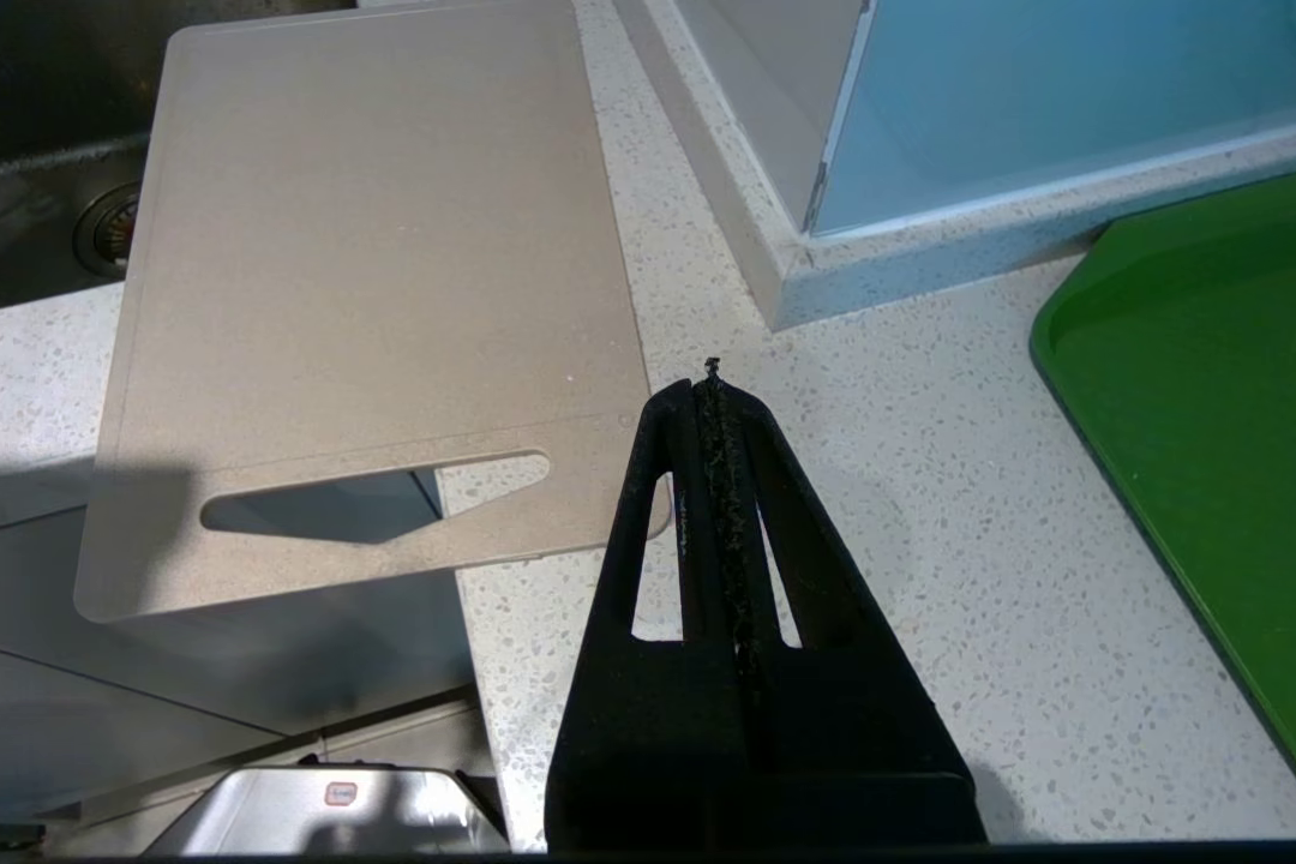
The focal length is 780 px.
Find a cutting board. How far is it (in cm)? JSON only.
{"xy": [375, 276], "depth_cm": 37.9}
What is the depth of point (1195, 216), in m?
0.36
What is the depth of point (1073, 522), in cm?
31.8
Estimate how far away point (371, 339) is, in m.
0.36
